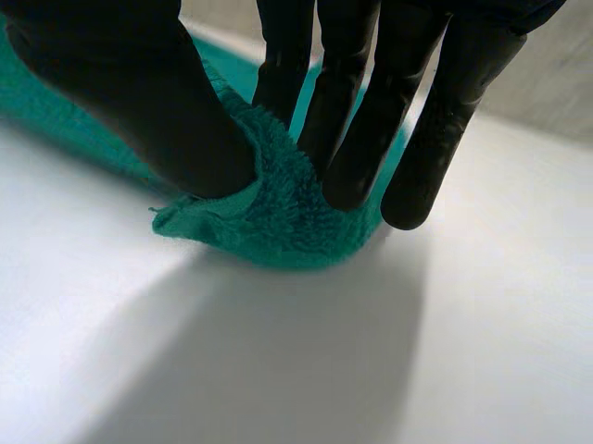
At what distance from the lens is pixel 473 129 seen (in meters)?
0.498

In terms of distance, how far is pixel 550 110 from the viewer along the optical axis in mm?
567

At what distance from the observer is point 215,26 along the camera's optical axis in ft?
2.352

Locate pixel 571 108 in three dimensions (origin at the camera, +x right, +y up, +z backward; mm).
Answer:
(428, 170, -556)

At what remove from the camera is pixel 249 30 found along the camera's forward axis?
27.35 inches

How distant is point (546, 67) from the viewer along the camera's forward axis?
0.546m

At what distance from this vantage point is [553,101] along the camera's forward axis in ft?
1.839

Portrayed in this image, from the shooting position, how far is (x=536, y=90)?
0.563 metres

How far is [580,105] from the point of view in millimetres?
551

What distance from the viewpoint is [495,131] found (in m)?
0.505
